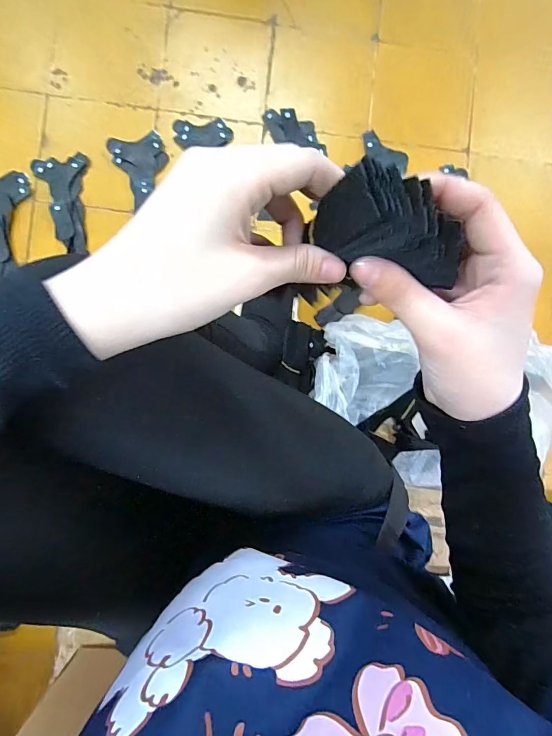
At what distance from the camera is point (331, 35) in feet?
2.304

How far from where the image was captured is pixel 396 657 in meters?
0.203

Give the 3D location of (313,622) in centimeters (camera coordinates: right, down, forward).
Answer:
(2.3, 15.3, 22.8)

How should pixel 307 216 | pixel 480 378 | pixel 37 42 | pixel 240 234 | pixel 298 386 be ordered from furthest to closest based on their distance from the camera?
pixel 37 42 → pixel 298 386 → pixel 307 216 → pixel 480 378 → pixel 240 234

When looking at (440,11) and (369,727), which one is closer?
(369,727)

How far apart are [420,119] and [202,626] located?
86.1cm

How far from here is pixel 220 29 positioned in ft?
2.256

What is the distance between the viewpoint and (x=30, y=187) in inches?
25.71

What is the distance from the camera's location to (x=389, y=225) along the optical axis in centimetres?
16.5

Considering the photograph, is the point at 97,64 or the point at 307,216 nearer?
the point at 307,216

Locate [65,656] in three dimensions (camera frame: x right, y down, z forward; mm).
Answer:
(-298, 409, 535)

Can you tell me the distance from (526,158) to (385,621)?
845mm

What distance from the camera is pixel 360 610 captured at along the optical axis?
9.21 inches

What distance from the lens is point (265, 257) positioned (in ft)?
0.571

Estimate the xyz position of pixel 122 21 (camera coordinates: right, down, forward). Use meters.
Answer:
(-0.275, -0.620, 0.676)

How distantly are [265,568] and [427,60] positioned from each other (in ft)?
2.952

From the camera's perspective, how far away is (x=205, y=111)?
0.683 metres

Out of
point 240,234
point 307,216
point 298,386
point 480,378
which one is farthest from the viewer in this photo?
point 298,386

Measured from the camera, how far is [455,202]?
0.175 meters

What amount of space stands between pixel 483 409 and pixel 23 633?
2.853 feet

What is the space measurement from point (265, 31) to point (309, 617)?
2.939ft

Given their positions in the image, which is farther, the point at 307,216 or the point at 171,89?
the point at 171,89

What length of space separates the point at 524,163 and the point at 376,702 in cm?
87.7
